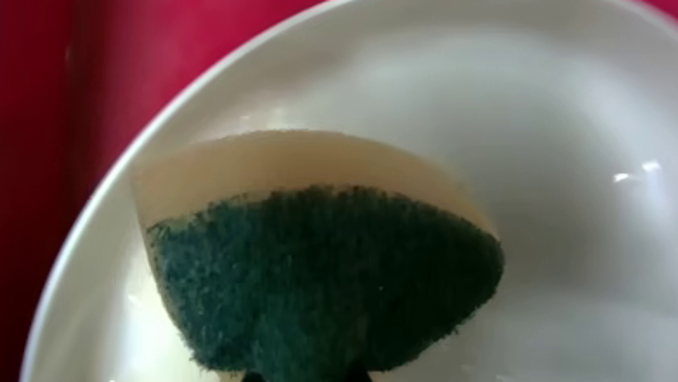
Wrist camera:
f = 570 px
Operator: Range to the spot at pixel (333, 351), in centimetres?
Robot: 7.8 cm
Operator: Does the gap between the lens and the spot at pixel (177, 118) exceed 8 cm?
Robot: yes
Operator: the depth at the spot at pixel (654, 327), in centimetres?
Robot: 15.4 cm
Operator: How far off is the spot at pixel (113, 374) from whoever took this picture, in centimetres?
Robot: 11.9 cm
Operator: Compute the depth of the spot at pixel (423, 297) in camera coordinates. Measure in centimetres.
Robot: 8.7 cm
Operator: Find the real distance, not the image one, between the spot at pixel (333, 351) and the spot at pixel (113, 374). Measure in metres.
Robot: 0.065 m
